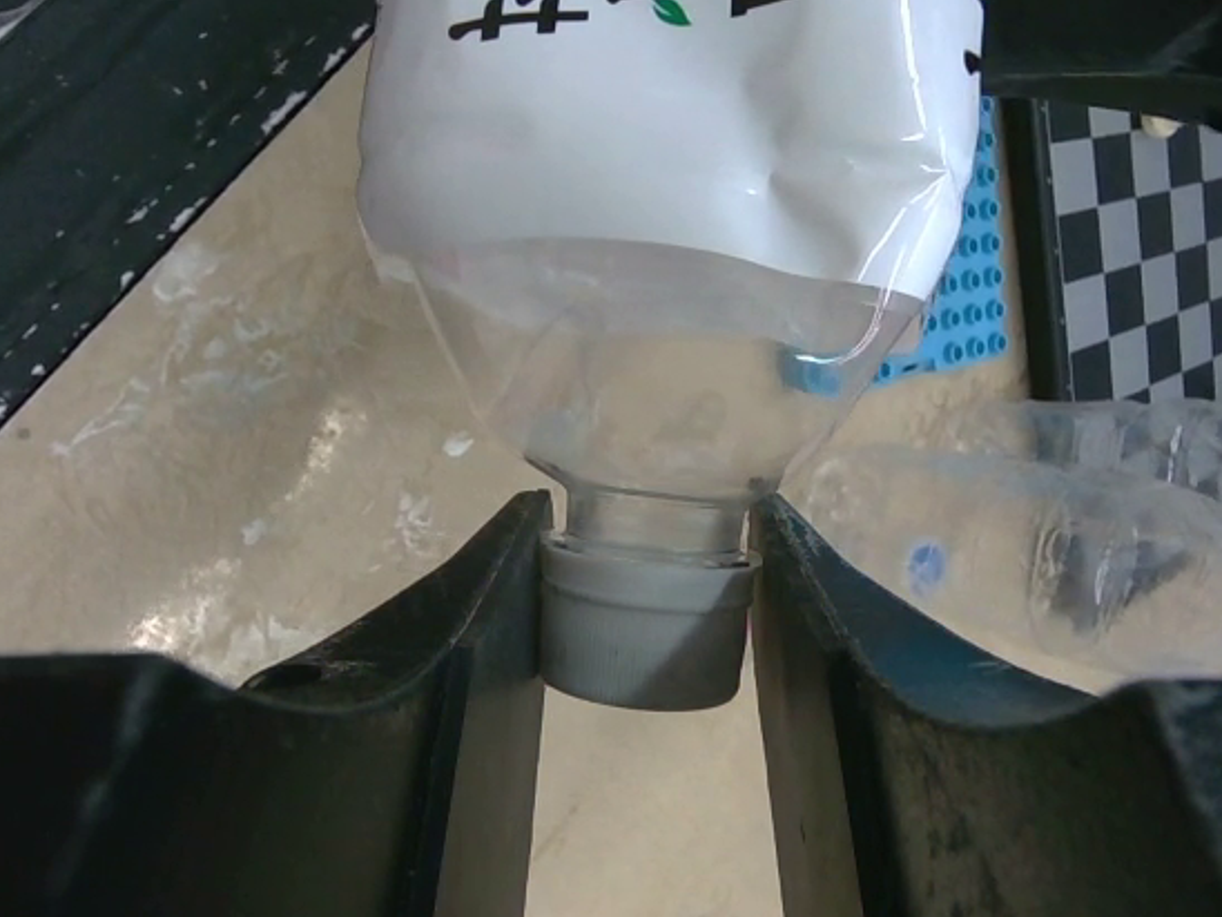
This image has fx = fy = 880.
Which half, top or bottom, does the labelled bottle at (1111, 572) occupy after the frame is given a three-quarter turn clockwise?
top
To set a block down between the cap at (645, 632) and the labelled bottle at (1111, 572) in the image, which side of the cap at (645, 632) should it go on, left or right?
right
